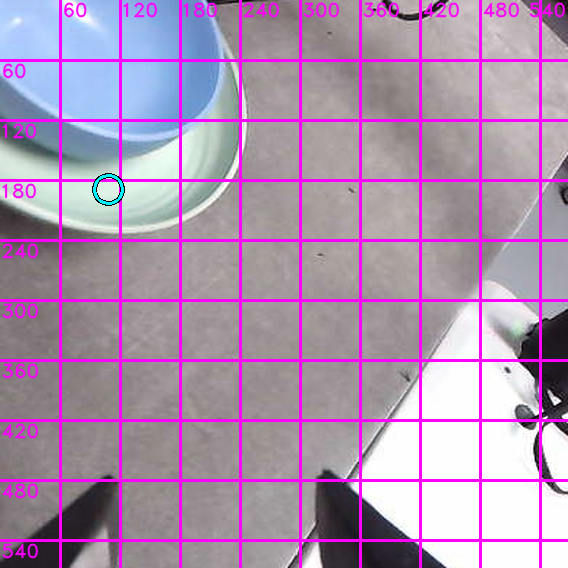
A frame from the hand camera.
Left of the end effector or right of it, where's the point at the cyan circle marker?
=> Left.
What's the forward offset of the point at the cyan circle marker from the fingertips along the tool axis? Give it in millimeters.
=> 315 mm.
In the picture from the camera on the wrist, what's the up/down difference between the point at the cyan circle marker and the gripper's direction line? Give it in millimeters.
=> Up: 12 mm.
